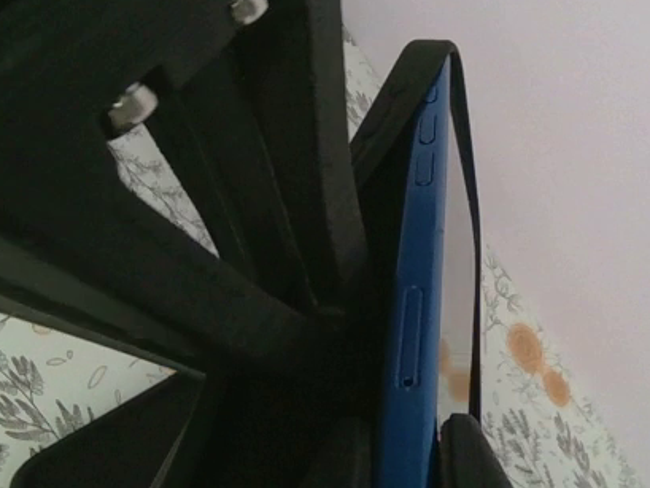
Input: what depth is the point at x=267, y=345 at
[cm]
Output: about 9.4 centimetres
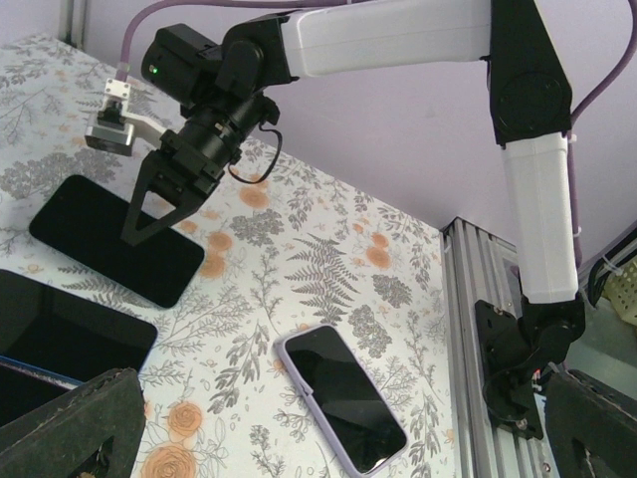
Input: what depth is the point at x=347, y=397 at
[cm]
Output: about 42.3 centimetres
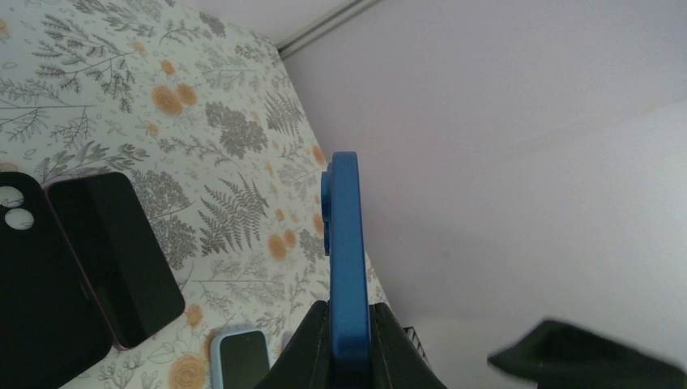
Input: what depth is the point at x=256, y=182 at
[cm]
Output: about 52.1 centimetres
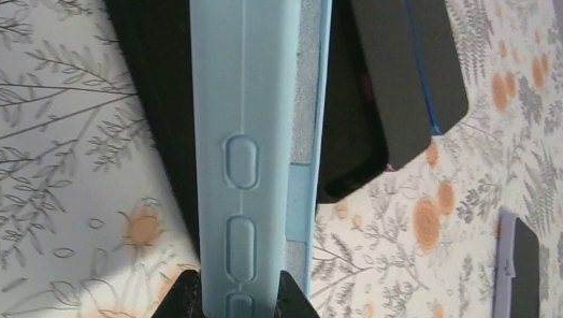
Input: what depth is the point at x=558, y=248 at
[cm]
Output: about 60.0 centimetres
